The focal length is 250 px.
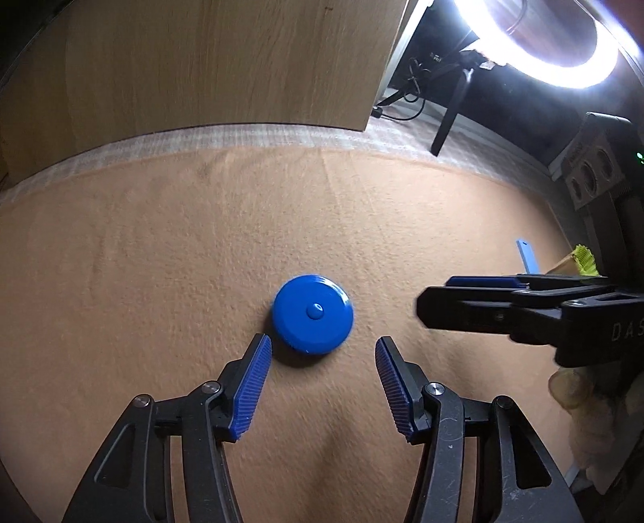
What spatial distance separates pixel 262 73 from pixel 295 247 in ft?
0.641

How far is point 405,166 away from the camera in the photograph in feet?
0.870

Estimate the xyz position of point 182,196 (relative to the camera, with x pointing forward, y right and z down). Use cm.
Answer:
(17.3, -11.5, -6.3)

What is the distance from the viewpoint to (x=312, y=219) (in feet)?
0.633

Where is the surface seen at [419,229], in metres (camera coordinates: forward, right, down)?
(0.220, 0.091, -0.041)

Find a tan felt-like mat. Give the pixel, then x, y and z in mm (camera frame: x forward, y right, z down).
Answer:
(169,249), at (151, -109, -17)

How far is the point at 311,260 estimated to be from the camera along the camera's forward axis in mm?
176

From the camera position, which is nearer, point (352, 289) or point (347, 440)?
point (347, 440)

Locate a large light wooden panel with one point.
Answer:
(209,60)

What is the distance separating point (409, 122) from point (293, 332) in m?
0.392

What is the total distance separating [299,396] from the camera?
134 millimetres

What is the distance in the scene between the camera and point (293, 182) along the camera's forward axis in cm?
20.6

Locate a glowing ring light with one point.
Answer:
(558, 52)

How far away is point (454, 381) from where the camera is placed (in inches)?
6.33

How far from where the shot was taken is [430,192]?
25.5cm

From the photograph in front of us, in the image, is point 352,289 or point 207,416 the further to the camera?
point 352,289

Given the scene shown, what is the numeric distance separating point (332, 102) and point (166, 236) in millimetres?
230

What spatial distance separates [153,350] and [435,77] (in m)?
0.470

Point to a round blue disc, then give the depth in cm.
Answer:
(313,313), 14.4 cm

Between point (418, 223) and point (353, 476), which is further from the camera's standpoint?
point (418, 223)

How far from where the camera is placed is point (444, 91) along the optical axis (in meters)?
0.359
